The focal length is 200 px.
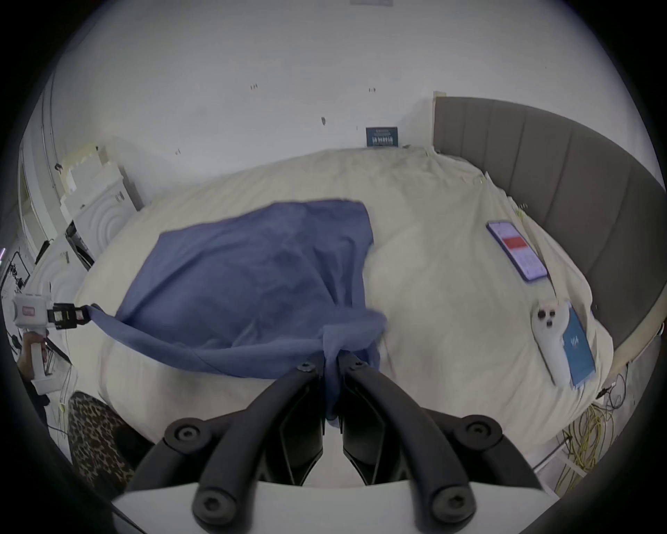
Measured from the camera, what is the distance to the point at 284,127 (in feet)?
2.903

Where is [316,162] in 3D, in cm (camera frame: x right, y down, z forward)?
(-7.6, -46.1, 78.4)

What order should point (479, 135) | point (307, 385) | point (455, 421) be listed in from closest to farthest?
point (455, 421) → point (307, 385) → point (479, 135)

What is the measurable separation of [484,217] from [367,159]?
0.524m

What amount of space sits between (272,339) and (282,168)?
788 mm

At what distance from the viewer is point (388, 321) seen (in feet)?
0.818

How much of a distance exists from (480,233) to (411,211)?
0.162 metres

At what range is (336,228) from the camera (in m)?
0.370

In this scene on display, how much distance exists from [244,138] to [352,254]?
1084 mm

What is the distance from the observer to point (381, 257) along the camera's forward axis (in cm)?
32.7

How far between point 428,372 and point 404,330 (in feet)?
0.206

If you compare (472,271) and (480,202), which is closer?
(472,271)

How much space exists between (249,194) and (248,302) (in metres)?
0.470

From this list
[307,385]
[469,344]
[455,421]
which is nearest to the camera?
[455,421]

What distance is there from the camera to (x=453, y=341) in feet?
0.694

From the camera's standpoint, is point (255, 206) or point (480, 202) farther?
point (255, 206)

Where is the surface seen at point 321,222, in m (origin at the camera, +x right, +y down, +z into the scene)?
(-0.025, -0.089, 0.386)

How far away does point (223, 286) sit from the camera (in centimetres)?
32.7

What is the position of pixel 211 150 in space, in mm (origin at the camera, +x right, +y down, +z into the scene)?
(-761, -729, 928)

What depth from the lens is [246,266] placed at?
353 mm

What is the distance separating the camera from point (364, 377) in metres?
0.074

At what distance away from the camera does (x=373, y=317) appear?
24.2 cm

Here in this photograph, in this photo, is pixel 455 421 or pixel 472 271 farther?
pixel 472 271
